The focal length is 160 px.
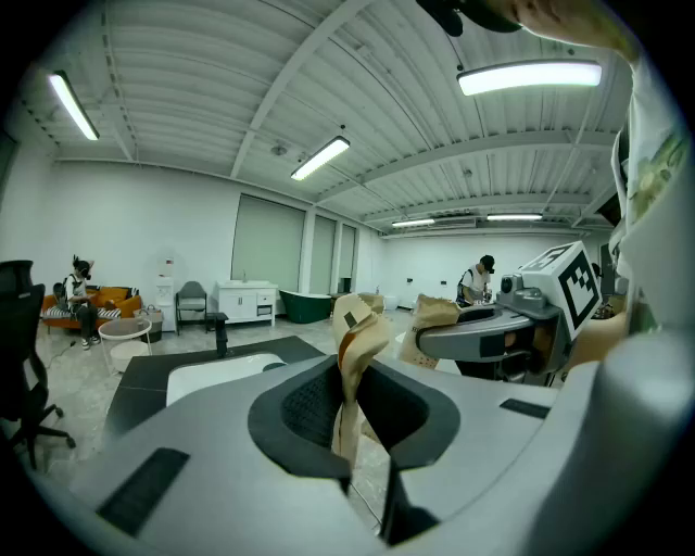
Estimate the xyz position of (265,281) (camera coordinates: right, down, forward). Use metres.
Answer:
(-1.901, 0.128, 3.474)

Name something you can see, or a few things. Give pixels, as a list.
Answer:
- beige paper-wrapped toothbrush (358, 353)

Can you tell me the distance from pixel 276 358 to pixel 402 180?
11.844 ft

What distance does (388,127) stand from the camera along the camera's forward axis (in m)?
1.704

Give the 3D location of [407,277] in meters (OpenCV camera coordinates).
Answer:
(2.102, 0.047, 5.764)

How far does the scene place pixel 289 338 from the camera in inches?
35.65

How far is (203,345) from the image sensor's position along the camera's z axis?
184.0cm

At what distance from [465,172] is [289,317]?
4.683 metres

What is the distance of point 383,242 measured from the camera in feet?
20.560

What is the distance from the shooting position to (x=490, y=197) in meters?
2.873

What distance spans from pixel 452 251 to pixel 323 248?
13.498 feet

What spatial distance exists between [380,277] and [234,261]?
493.6 cm

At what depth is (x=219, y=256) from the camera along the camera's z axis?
107.29 inches

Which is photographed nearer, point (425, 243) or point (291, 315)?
point (291, 315)

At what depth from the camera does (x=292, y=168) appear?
274.9cm

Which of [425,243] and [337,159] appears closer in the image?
[337,159]

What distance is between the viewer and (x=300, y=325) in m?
3.405

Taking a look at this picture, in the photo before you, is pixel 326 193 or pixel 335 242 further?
pixel 335 242
